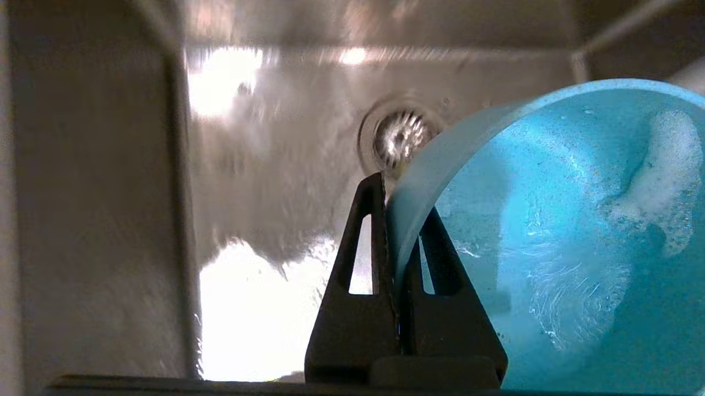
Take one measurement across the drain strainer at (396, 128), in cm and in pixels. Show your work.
True size ~ 9.5 cm
Edge pixels: (362, 164), (421, 103)
Size in pixels = sqrt((421 - 362)**2 + (164 - 103)**2) = 85 px
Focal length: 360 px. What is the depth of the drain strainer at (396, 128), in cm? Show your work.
Depth = focal length * true size / size in pixels = 360 * 9.5 / 85 = 40.2 cm
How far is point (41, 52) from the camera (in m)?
0.163
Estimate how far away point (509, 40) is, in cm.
39.9
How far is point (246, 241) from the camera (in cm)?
35.3
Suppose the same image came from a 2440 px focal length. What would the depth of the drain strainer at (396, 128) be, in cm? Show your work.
Depth = focal length * true size / size in pixels = 2440 * 9.5 / 85 = 272.7 cm
